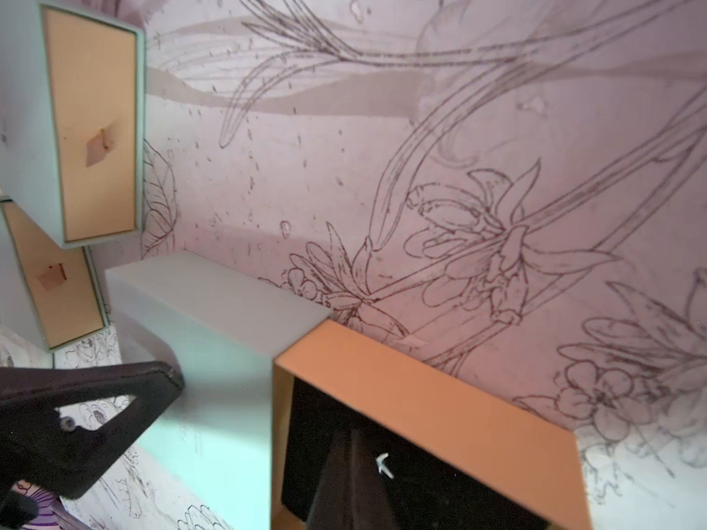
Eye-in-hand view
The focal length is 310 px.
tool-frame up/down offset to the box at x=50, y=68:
Up 0.099 m
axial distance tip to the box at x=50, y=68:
0.068 m
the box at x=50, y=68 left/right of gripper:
Left
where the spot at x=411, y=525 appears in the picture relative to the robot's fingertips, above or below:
Below
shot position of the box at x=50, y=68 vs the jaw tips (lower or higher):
Higher
